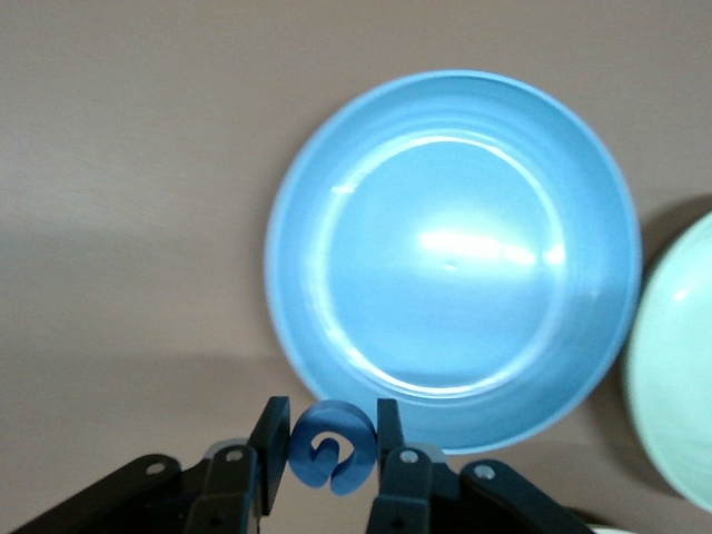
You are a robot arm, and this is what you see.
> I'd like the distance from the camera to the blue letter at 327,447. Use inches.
6.1
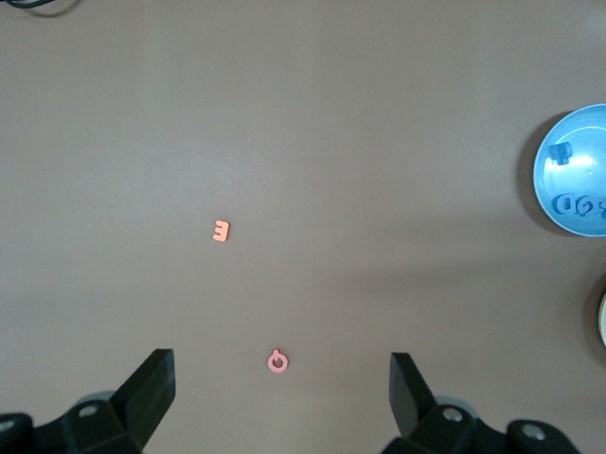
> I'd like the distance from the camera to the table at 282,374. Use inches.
24.3
